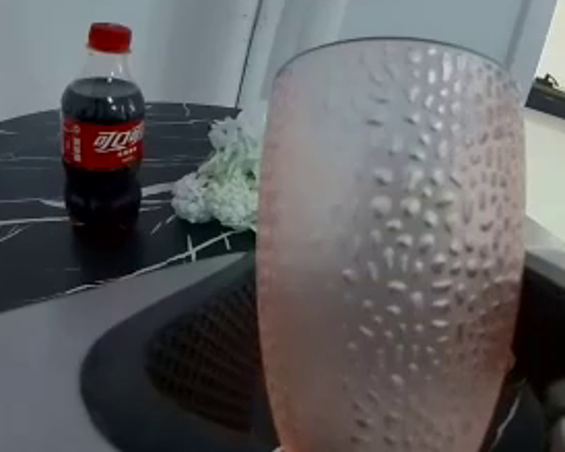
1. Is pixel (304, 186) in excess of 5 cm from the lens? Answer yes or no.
Yes.
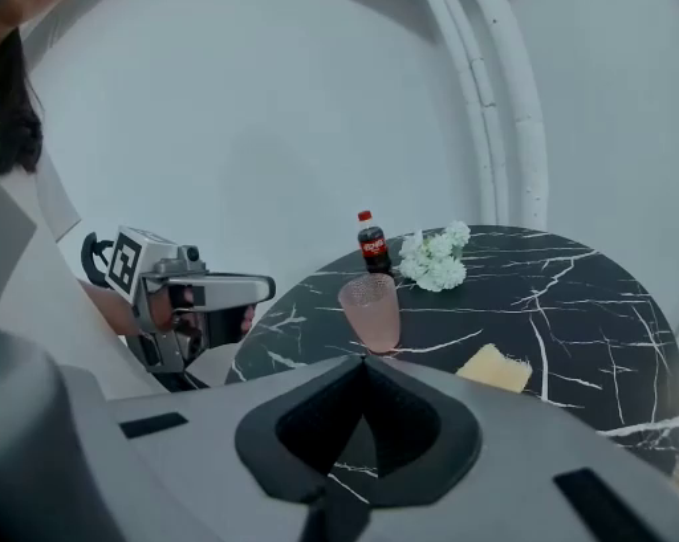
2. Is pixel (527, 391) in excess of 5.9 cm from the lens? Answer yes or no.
Yes.
